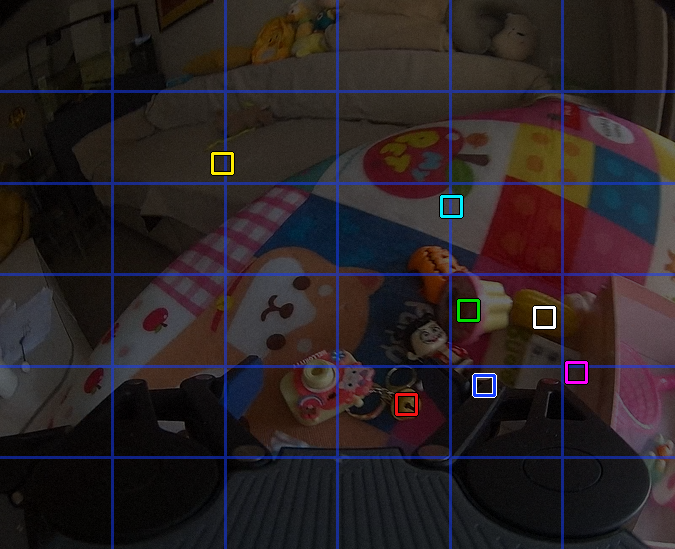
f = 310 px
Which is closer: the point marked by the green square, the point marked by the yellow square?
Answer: The point marked by the green square
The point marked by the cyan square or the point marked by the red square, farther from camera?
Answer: The point marked by the cyan square
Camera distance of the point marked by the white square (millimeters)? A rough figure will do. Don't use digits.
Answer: Two hundred fourteen millimetres
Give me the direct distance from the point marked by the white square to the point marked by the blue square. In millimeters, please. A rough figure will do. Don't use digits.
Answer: One hundred seventy-seven millimetres
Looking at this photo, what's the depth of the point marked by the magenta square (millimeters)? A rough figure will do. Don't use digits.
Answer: One hundred seventy-nine millimetres
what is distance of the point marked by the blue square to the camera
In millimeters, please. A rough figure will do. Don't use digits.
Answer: Eighty-five millimetres
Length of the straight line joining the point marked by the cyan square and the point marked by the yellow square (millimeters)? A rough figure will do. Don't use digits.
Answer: Seven hundred eighty-nine millimetres
